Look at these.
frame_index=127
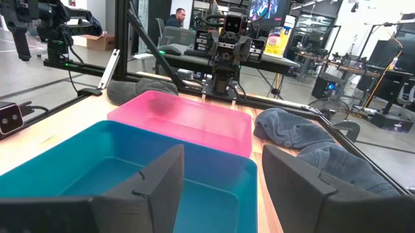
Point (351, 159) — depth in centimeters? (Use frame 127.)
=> approx. 39.0 cm
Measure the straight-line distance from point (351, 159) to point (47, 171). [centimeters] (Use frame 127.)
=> approx. 48.6 cm
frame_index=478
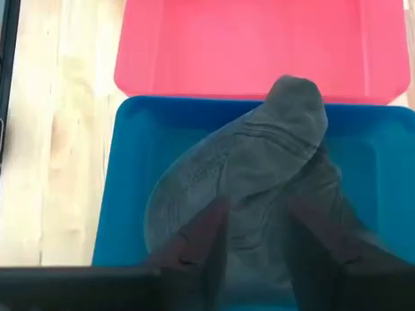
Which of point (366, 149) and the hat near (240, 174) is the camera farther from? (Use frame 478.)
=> point (366, 149)
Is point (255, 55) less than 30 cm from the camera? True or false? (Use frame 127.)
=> false
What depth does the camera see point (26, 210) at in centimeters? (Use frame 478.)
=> approx. 32.6 cm
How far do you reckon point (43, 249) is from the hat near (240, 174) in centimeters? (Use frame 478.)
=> approx. 27.6 cm
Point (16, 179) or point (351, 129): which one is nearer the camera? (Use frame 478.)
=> point (351, 129)
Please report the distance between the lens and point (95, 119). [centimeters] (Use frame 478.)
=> approx. 33.7 cm
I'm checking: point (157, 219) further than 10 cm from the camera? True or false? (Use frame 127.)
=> false
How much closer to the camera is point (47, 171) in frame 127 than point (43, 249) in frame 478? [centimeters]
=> 6.2 cm
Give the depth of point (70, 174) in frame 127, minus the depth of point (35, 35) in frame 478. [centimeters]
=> -8.5 cm
